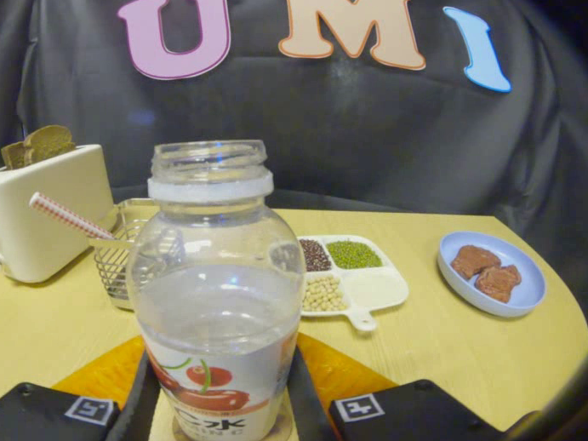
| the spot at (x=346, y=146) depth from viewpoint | 58.5 cm |
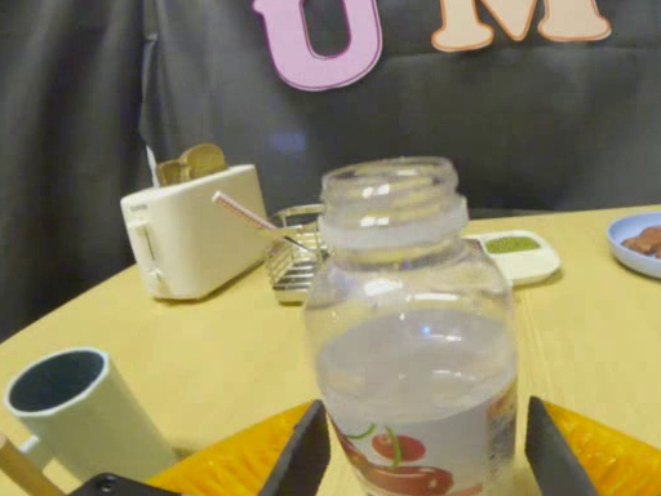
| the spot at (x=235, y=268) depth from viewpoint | 61.1 cm |
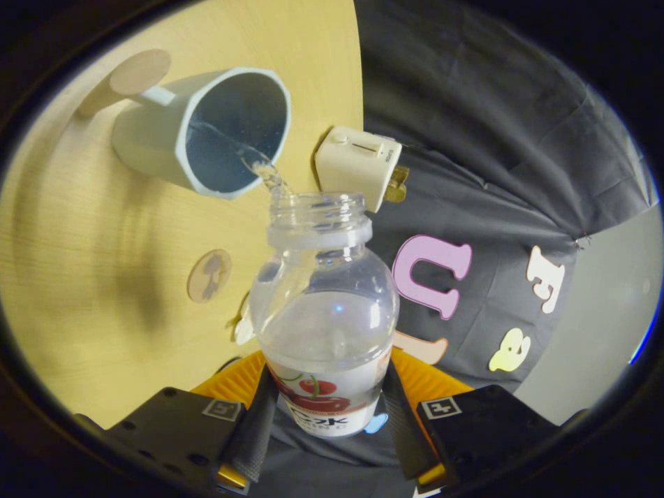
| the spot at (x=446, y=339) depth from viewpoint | 72.9 cm |
